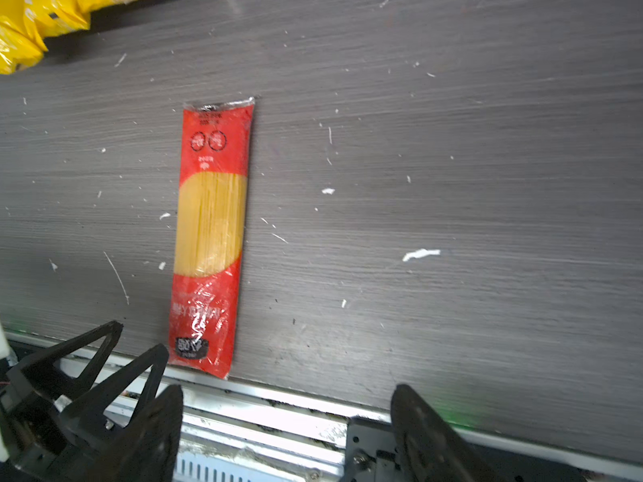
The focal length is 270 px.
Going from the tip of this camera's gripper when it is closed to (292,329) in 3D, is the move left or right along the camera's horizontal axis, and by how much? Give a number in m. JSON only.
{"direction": "left", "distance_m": 0.026}

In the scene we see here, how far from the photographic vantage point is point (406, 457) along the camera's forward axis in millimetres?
88

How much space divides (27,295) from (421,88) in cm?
61.2

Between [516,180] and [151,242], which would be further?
[151,242]

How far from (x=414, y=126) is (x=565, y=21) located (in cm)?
14.5

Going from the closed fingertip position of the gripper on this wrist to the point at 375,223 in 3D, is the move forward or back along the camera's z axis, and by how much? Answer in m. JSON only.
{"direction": "forward", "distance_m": 0.197}

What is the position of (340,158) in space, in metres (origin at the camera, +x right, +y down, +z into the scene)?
(0.019, -0.083, 0.298)

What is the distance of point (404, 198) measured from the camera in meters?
0.29

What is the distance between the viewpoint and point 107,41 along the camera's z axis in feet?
1.16

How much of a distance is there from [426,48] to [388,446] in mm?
371

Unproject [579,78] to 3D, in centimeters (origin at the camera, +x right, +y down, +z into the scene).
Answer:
(22.5, -13.3, 26.4)

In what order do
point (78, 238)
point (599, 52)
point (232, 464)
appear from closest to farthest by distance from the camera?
point (599, 52) < point (232, 464) < point (78, 238)

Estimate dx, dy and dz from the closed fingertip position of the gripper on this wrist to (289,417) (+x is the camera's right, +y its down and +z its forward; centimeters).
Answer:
(-2.8, 13.7, 20.9)

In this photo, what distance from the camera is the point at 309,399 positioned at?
0.988ft

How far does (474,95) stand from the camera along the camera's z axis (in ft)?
0.91

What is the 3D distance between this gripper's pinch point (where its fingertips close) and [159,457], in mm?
44

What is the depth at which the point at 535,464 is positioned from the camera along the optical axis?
258mm

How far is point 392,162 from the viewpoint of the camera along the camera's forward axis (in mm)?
289

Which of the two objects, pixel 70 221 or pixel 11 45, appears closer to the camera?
pixel 11 45

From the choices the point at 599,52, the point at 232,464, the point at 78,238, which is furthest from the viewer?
the point at 78,238

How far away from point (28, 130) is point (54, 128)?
0.185ft

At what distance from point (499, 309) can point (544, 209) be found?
0.308 ft

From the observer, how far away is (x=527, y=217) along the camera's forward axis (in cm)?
27.0

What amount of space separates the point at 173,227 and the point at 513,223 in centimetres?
37.6

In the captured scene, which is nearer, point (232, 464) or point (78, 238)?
point (232, 464)

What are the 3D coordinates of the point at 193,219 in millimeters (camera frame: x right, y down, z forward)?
(-144, -23, 290)

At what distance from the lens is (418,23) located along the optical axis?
28.6 cm
